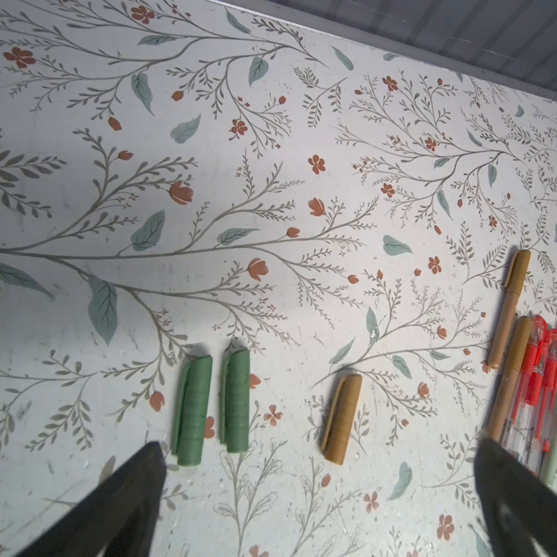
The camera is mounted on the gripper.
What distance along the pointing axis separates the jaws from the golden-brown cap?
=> The golden-brown cap is 90 millimetres ahead.
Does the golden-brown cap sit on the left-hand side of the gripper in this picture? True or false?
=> False.
